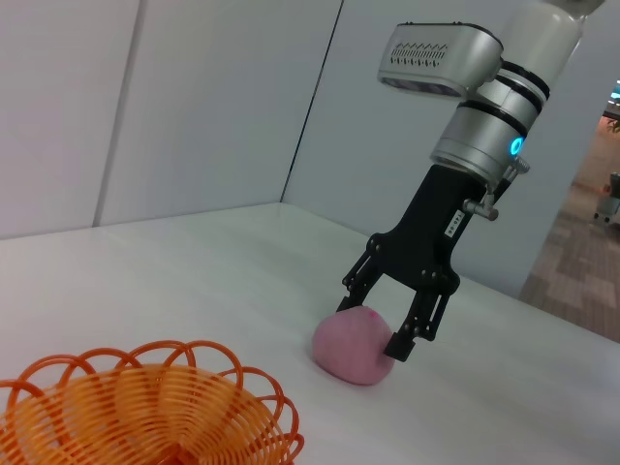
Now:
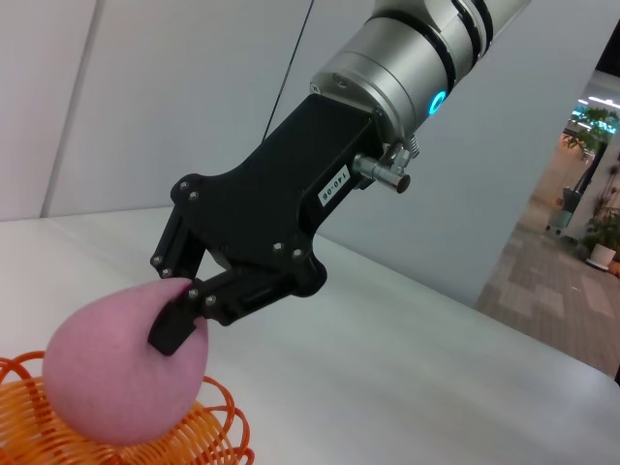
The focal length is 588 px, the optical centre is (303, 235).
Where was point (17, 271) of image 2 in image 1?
[77, 277]
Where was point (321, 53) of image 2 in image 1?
[353, 53]
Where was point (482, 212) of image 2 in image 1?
[524, 202]
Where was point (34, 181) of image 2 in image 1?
[87, 192]
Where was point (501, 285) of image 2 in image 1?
[549, 276]
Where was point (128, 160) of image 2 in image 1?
[173, 167]
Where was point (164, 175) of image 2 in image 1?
[206, 181]
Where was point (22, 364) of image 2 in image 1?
[88, 362]
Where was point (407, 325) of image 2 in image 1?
[451, 317]
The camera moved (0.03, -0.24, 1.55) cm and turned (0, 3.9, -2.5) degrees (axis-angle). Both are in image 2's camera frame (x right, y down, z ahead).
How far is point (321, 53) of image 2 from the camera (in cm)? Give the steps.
Match in image 1: (353, 53)
Lens distortion: small
Without the rotation = (353, 53) rotated by (0, -3.9, 2.5) degrees = (321, 55)
Disparity in y = 55 − 53 = 2 px, too small to triangulate
Depth by eye ≈ 90.7 cm
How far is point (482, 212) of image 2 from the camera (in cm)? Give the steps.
Match in image 1: (524, 202)
Lens distortion: small
Without the rotation = (524, 202) rotated by (0, -3.9, 2.5) degrees = (481, 211)
Disparity in x = 481 − 482 = -1 px, too small to triangulate
Depth by eye ≈ 87.0 cm
